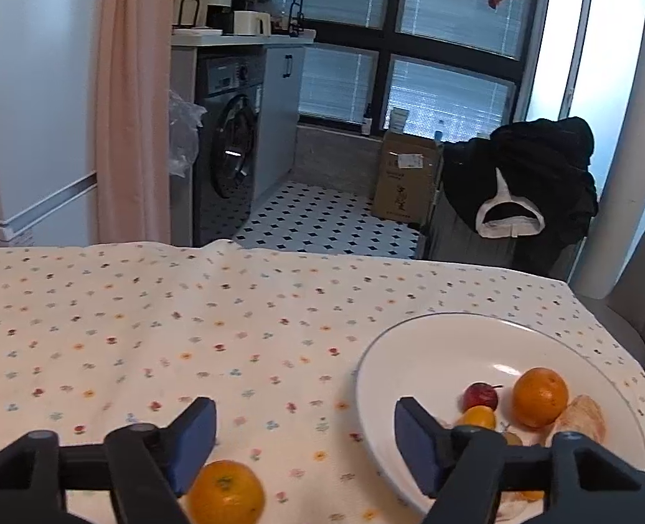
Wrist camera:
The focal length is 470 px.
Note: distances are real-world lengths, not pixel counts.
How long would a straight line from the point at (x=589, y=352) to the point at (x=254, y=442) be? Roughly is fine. Straight line: 0.33 m.
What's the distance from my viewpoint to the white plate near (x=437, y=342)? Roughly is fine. About 0.32 m from the camera.
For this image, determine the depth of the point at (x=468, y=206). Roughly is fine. That's 1.14 m.
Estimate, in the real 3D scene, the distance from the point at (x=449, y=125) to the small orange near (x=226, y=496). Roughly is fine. About 2.78 m apart.
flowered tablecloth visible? yes
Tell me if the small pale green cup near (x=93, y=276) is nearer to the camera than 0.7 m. The camera can't see the small pale green cup from here.
